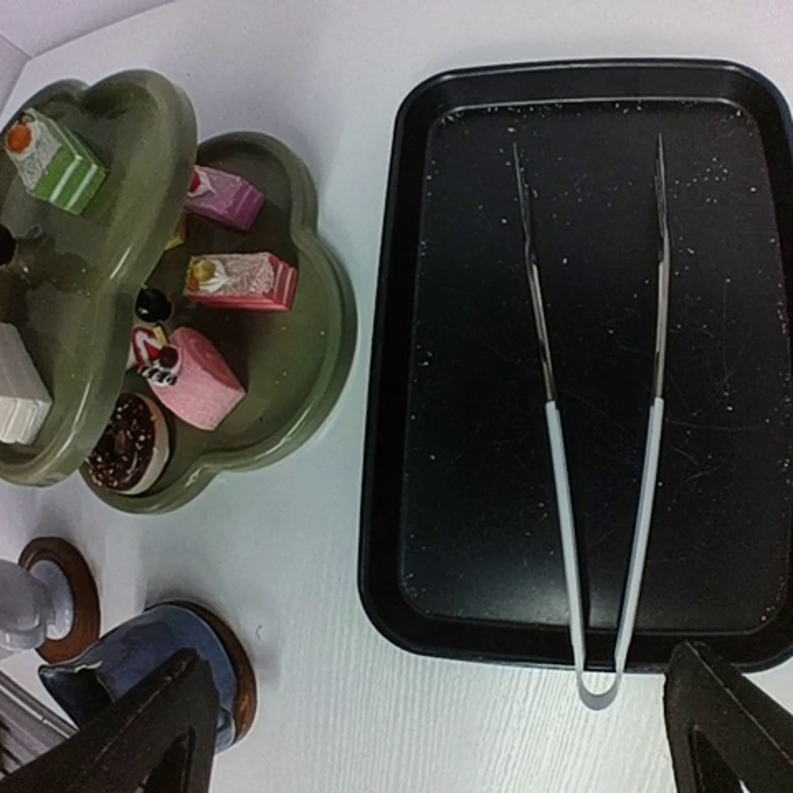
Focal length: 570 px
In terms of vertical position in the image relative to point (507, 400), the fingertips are further down.
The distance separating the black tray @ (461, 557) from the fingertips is 21 cm.
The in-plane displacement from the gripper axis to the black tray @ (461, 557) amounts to 1 cm to the right and 12 cm down.
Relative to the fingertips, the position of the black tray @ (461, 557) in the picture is higher.
